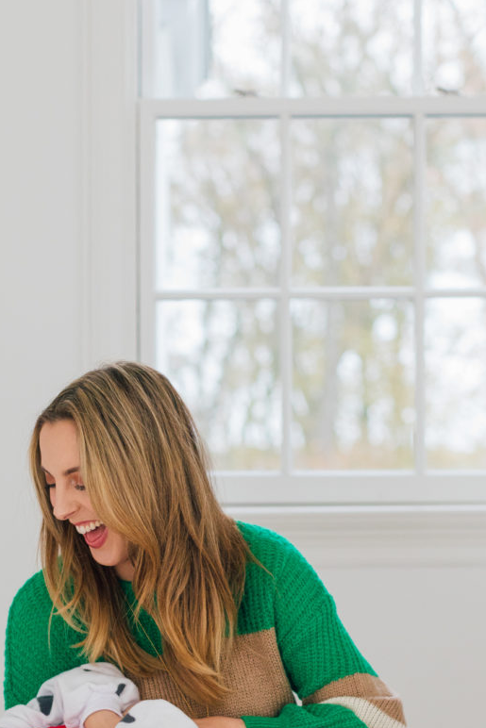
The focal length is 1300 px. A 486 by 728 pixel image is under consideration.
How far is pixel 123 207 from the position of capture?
3.04 meters

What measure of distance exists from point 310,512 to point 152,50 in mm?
1149

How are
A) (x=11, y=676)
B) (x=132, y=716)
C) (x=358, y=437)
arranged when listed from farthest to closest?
1. (x=358, y=437)
2. (x=11, y=676)
3. (x=132, y=716)

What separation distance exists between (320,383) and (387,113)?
64 cm

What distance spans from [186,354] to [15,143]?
614mm

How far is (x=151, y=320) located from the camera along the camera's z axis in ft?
10.0

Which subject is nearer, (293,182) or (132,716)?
(132,716)

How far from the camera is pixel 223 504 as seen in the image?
3.06 metres

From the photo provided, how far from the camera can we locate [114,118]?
3.03m

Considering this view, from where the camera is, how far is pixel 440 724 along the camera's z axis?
2.93 m

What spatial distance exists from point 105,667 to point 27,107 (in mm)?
1634

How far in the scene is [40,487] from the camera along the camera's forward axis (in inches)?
70.1

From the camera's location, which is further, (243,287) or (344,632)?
(243,287)

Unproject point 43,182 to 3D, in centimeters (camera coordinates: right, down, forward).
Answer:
(-45, -41, 300)

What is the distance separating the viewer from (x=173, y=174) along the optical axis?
3.14m

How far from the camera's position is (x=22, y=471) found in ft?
9.57

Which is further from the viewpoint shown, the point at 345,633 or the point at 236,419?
the point at 236,419

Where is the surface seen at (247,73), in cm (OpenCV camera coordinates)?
(1, -68, 317)

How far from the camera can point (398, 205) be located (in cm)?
314

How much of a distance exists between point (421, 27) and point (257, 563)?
1.78 m

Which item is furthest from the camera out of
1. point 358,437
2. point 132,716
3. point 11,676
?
point 358,437

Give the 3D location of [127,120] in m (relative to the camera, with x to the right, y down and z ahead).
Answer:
(-0.27, -0.56, 3.07)

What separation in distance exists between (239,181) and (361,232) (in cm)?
31
